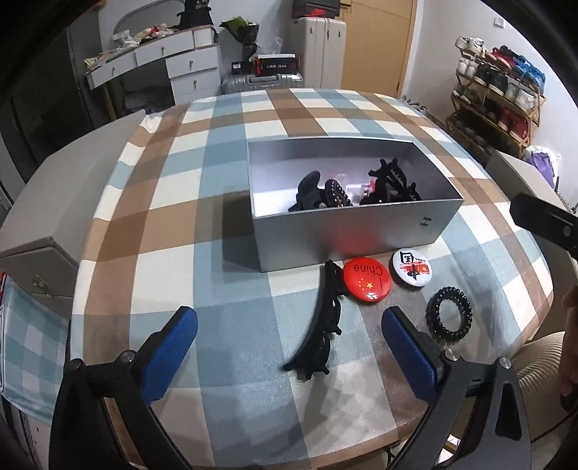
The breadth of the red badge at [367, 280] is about 4.3 centimetres.
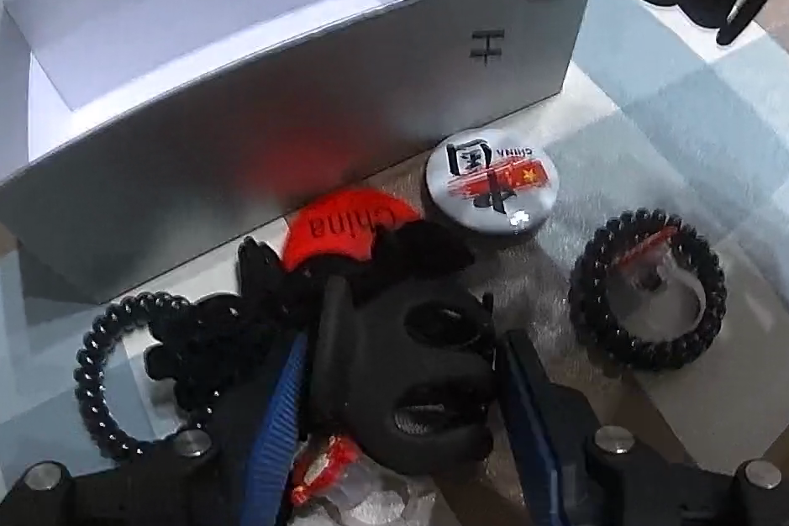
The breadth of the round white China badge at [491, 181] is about 4.2 centimetres.
